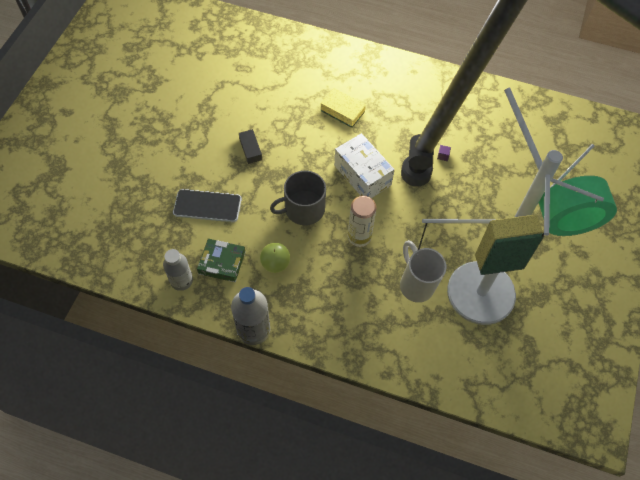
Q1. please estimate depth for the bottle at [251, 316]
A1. 131 cm

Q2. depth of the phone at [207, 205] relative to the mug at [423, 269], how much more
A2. 23 cm

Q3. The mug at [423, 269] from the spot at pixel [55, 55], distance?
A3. 112 cm

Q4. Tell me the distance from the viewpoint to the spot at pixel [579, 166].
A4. 165 cm

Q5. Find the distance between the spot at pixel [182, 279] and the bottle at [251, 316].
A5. 21 cm

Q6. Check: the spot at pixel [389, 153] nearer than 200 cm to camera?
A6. yes

